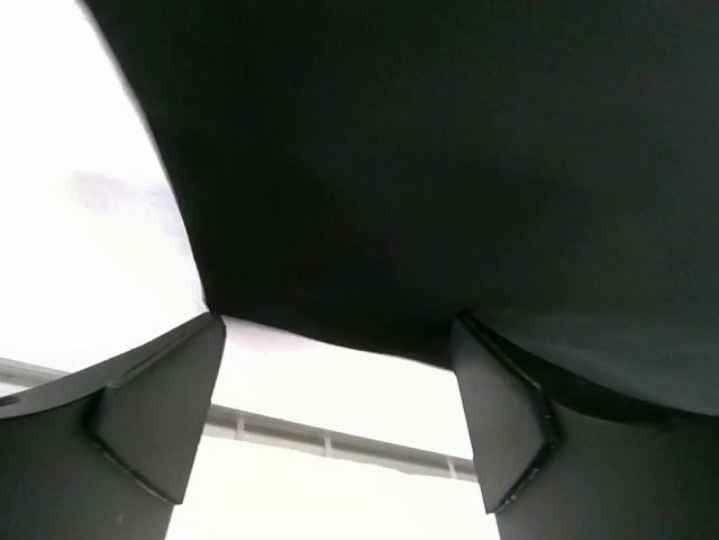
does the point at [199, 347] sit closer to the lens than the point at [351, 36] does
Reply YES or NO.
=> NO
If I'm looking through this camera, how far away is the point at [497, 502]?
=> approx. 100 mm
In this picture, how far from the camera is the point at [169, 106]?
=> approx. 94 mm
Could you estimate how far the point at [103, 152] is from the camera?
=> approx. 103 mm
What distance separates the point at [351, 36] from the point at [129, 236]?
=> approx. 80 mm
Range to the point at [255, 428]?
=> approx. 216 mm
